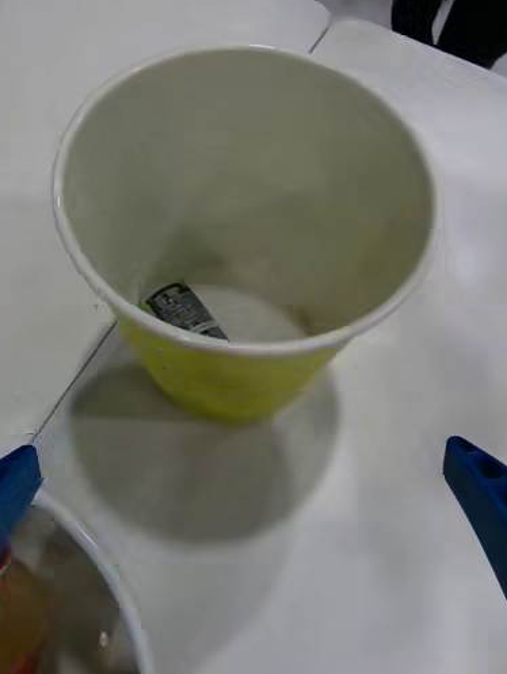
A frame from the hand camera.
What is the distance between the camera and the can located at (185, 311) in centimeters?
45.1 cm.
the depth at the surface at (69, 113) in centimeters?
58.4 cm.
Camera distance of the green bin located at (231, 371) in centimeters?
27.5 cm.
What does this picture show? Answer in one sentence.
A yellow-green bucket with a pale interior stands on a white surface with a small dark, printed item inside it, while two blue gripper fingers and part of another container show at the edges.
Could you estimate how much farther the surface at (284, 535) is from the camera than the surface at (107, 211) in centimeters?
8.8 cm.
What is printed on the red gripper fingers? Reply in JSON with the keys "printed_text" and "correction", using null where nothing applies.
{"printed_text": null, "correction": "The gripper fingers are blue, not red, and no printing is visible on them."}
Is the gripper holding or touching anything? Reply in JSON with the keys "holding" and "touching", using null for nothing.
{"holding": null, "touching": null}
